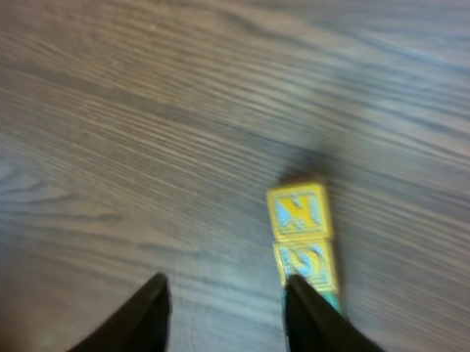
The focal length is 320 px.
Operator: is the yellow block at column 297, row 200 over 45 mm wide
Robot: No
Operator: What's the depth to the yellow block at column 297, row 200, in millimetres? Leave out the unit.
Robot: 172
